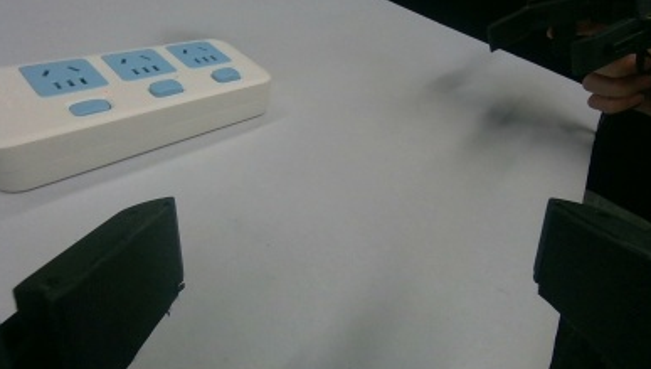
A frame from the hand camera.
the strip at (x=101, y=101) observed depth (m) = 0.19
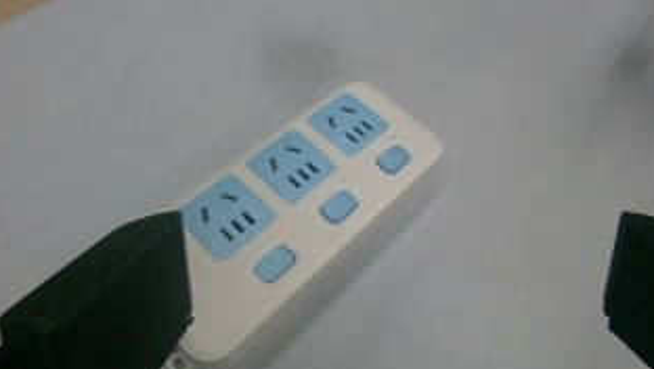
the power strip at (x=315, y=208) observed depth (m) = 0.22
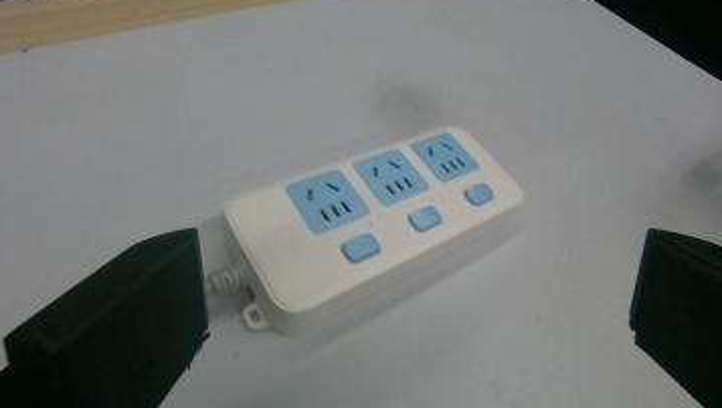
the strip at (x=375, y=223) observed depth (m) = 0.23
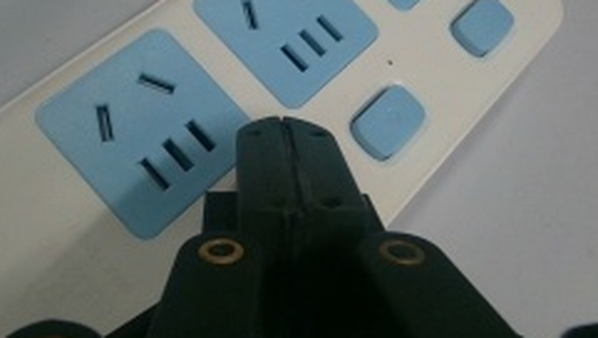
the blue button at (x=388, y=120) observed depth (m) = 0.13
